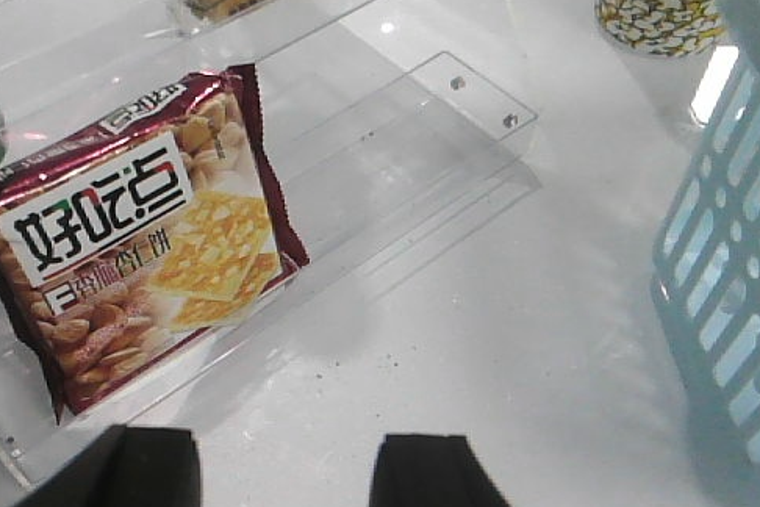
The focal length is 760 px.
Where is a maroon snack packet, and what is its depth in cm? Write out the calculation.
Location: (138, 235)
Opposite edges: (7, 309), (266, 161)
Span in pixels = √((266 − 7)² + (309 − 161)²) = 298 px
True span ≈ 13.4 cm
Distance = focal length × true span ÷ span in pixels = 760 × 13.4 ÷ 298 = 34.2 cm
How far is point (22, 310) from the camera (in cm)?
32.1
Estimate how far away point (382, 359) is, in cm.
40.0
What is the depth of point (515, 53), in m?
0.54
